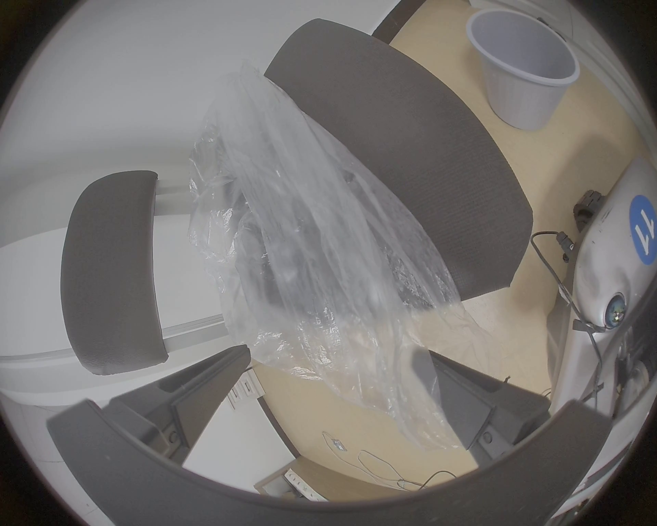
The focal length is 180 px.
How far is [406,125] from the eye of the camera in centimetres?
8.8

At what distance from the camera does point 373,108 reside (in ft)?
0.335

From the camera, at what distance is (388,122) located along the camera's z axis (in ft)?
0.318

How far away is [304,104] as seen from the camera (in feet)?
0.459

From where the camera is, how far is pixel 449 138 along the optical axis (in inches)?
2.96

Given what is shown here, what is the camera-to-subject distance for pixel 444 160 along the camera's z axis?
79 mm

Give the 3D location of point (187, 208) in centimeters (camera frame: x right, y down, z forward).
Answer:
(-32.3, -12.8, 32.9)

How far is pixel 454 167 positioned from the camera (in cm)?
7.7

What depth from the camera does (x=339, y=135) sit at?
122mm

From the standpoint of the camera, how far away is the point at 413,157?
0.090 m
